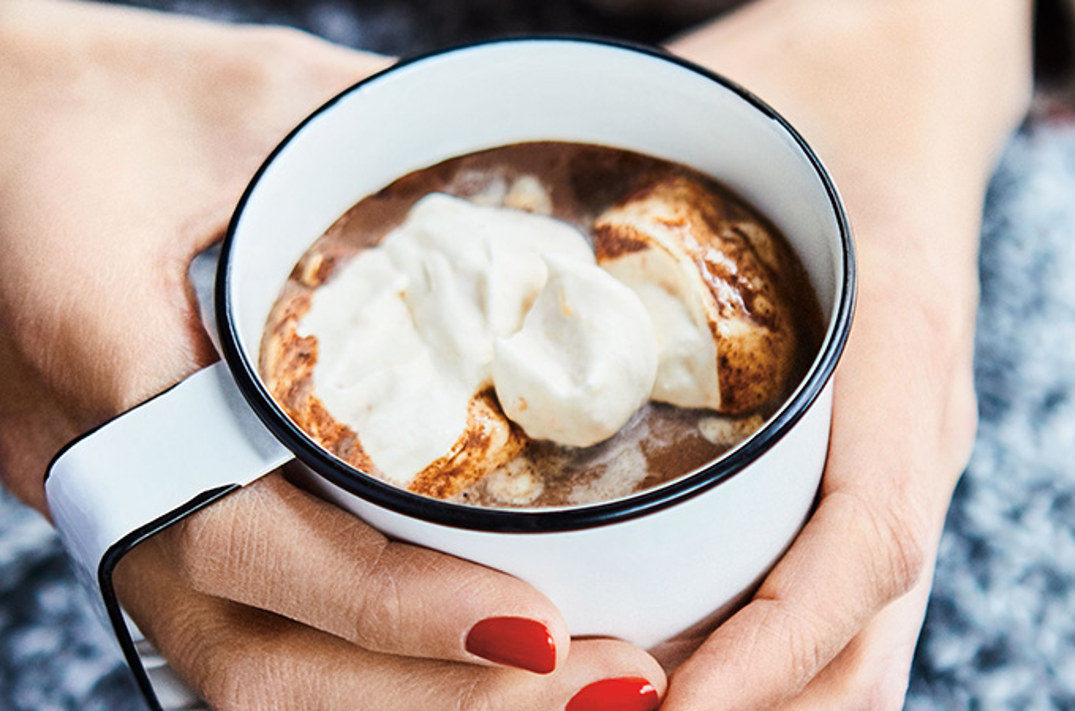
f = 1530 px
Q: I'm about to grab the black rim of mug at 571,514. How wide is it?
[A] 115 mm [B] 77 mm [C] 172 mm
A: B
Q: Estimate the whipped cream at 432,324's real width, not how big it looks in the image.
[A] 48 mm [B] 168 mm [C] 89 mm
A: A
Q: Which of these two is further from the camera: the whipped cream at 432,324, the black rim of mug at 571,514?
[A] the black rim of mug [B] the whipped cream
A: B
